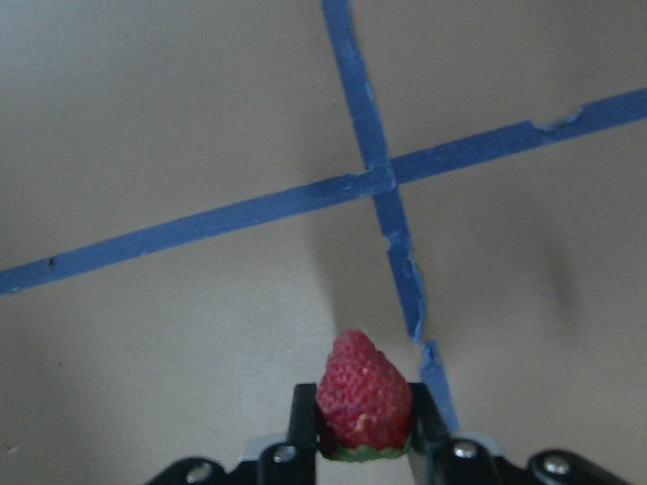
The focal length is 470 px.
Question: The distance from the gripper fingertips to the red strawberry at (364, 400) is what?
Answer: 2.7 centimeters

